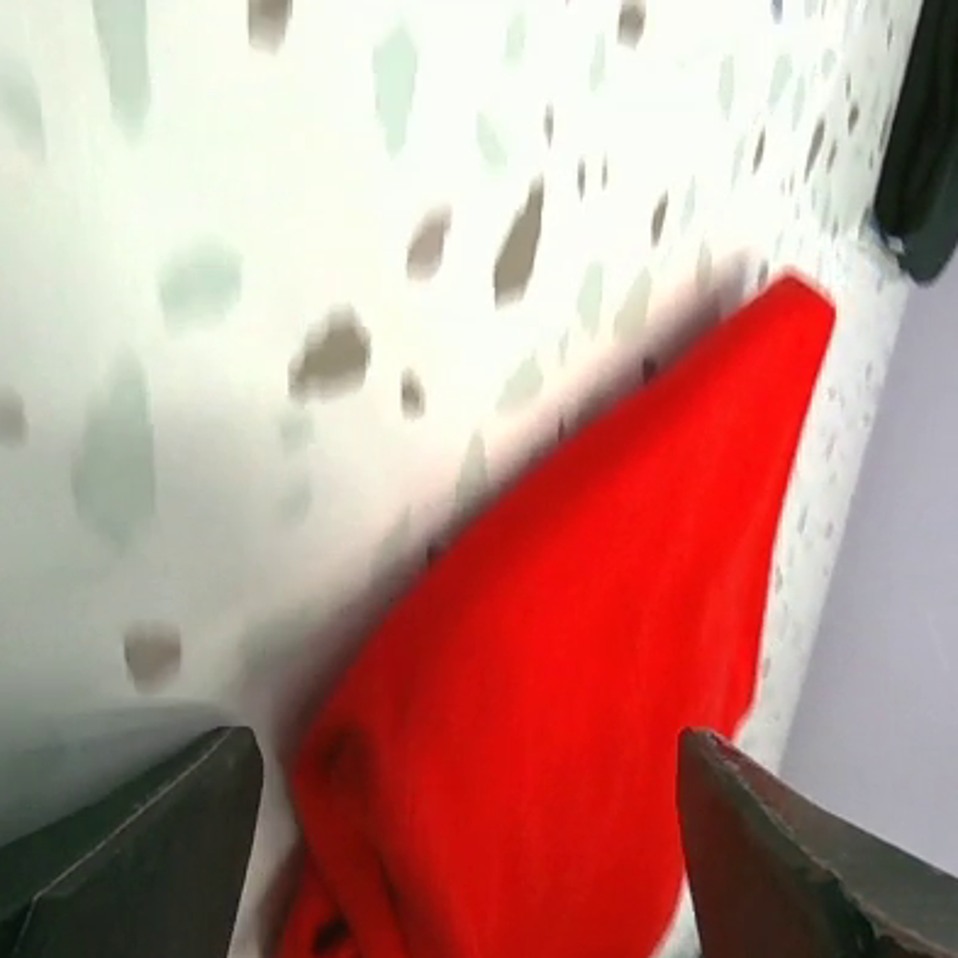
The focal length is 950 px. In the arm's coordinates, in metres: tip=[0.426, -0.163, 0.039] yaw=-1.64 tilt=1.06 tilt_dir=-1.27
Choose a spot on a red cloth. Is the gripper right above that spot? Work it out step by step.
Red cloth: pixel (486, 898)
Where the gripper would land: (364, 705)
Offset right in the picture ~ 0.024 m
Offset up in the picture ~ -0.063 m
Picture right, in the arm's axes = (cos(yaw), sin(yaw)) = (cos(-1.64), sin(-1.64)) = (-0.069, -0.998)
Picture up, in the arm's axes = (-sin(yaw), cos(yaw)) = (0.998, -0.069)
Move = offset right * picture right + offset up * picture up = 0.024 * (-0.069, -0.998) + (-0.063) * (0.998, -0.069) = (-0.065, -0.020) m
Target = tip + move = (0.426, -0.163) + (-0.065, -0.020) = (0.361, -0.183) m
Length of the move = sqrt((-0.065)**2 + (-0.020)**2) = 0.068 m
Lined up (within 0.02 m)? 0.068 >= 0.02, so no
